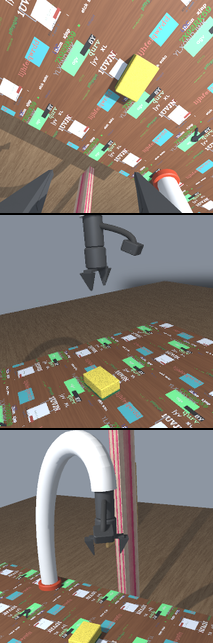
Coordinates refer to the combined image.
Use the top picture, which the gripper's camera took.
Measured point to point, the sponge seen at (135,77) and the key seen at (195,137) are 27.6 cm apart.
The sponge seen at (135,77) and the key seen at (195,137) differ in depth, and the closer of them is the sponge.
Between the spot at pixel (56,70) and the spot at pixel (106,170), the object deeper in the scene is the spot at pixel (106,170).
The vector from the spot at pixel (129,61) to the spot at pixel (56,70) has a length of 17.6 cm.
